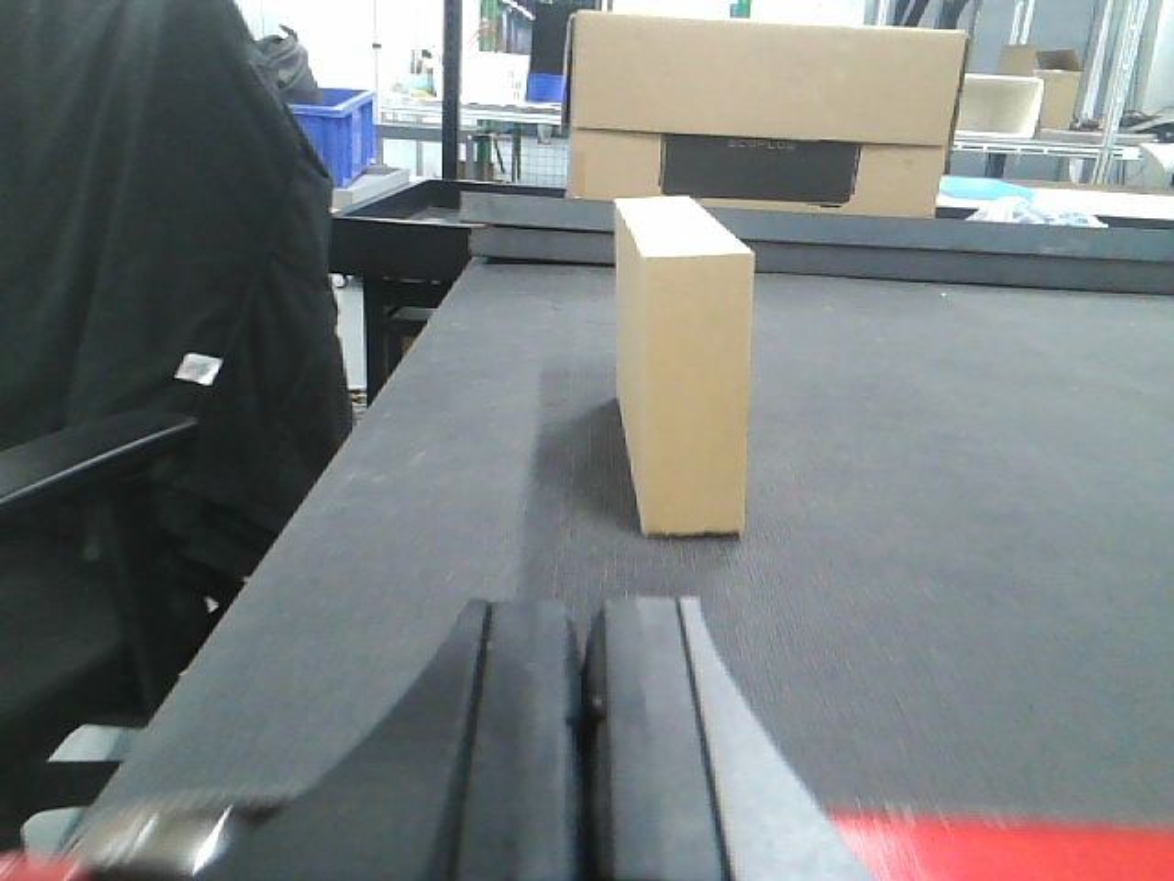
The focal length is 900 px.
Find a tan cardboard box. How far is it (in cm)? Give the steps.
Pixel: (753, 114)
Opposite edges: (569, 105), (952, 124)
Span in pixels = sqrt((952 - 569)**2 + (124 - 105)**2) = 383 px
Actual span ~ 46.9 cm
Distance = focal length * actual span / span in pixels = 900 * 46.9 / 383 = 110.2 cm
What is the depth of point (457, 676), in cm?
9.2
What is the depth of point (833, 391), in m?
0.72
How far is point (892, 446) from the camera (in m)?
0.61
